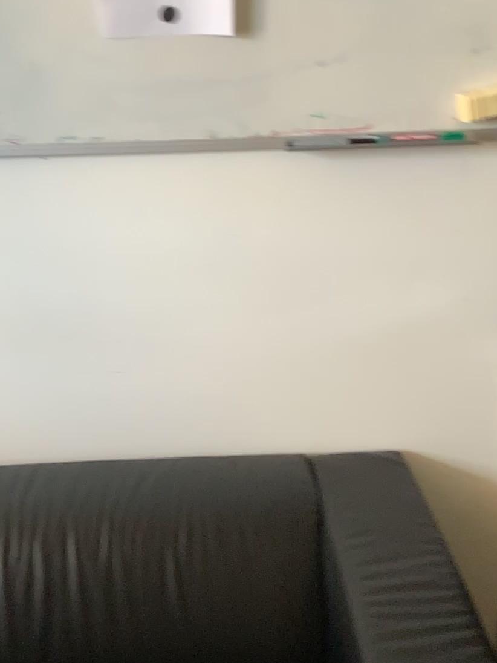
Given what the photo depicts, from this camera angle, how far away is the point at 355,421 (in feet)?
6.01

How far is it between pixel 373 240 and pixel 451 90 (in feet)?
0.90

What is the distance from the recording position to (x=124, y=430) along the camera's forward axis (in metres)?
1.83

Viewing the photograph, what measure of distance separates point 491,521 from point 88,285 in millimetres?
917

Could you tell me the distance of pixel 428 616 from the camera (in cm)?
152

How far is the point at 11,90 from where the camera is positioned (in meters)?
1.54

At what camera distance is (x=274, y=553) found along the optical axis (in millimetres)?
1636

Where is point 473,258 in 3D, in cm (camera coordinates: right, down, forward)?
(39, -13, 171)

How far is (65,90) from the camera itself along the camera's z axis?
1547mm

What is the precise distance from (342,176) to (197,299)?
33 centimetres

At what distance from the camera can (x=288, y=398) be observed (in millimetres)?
1807

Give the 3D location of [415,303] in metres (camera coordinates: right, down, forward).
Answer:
(0.29, -0.05, 1.74)

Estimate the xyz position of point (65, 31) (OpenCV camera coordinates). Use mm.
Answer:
(-288, -473, 1508)

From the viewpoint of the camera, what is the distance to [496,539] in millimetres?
1944

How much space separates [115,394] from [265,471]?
319 mm

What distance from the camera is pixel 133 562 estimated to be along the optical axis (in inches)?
63.4
